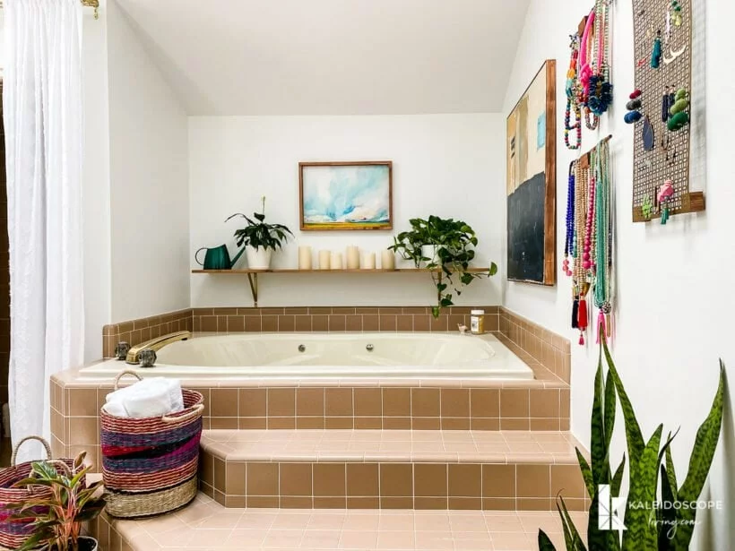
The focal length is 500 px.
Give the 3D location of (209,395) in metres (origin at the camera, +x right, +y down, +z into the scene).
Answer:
(-0.67, 0.51, 2.11)

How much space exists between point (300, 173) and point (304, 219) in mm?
324

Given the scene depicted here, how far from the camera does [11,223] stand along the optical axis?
94.8 inches

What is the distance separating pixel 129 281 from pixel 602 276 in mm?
2304

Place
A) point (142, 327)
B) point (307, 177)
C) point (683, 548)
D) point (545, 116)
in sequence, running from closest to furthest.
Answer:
point (683, 548) → point (545, 116) → point (142, 327) → point (307, 177)

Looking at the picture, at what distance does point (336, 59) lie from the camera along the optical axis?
298 centimetres

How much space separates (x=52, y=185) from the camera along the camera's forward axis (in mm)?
2387

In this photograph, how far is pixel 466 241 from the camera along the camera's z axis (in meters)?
3.38

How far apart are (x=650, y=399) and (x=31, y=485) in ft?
6.38

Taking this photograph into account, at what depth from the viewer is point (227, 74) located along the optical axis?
3.09 metres

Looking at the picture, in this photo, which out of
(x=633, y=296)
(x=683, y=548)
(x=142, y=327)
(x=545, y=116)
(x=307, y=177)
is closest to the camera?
(x=683, y=548)

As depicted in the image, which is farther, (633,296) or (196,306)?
(196,306)

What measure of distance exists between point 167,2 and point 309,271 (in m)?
1.71

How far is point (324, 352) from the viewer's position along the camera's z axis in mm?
3236

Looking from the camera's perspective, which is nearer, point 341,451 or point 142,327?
point 341,451

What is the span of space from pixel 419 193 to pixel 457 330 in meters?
0.99

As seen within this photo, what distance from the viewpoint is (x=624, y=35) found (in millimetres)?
1492

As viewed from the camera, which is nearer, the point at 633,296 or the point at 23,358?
the point at 633,296

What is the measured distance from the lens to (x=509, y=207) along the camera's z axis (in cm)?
308

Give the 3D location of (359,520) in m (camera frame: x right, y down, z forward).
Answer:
(-0.03, 0.86, 1.73)

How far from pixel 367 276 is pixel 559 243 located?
1.62 m

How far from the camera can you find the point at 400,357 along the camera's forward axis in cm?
323

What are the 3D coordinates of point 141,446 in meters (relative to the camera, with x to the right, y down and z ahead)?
(-0.80, 0.60, 1.74)
